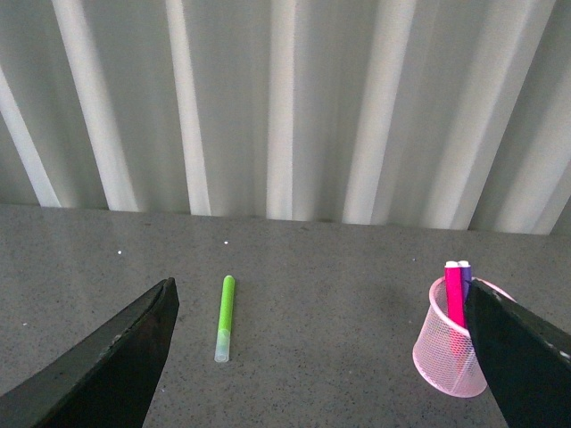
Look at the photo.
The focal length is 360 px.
I need to know which is nearer the camera, the surface at x=448, y=233 or the cup at x=443, y=350. the cup at x=443, y=350
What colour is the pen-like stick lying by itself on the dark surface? It is bright green with a pale end.
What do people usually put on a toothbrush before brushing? Toothpaste
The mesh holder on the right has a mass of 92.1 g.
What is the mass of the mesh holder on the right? 92.1 g
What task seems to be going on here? Putting marker-like sticks into a holder
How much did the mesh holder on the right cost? The photo doesn't show what the holder cost, so I can't tell.
What distance is the surface at x=42, y=242 from the camera at, in cm? 58.2 centimeters
